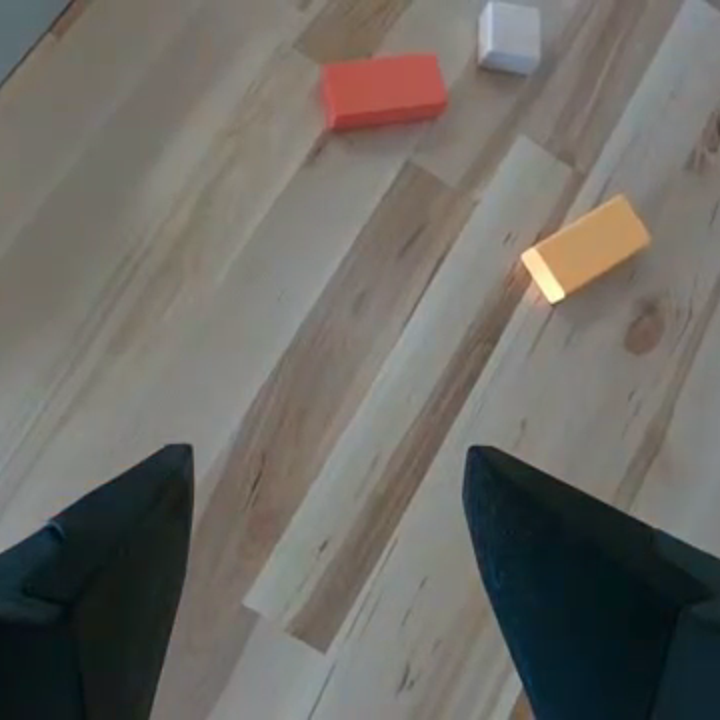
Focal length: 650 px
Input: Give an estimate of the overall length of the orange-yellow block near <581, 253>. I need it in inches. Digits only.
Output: 2.5
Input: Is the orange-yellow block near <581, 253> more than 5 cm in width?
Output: No
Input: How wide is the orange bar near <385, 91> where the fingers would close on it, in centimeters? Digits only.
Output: 3.2
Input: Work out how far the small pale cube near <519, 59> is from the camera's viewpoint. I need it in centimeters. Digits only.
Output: 33.9
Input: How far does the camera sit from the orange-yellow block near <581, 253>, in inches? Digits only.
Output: 12.6
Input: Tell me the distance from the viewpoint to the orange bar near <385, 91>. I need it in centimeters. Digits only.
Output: 32.1
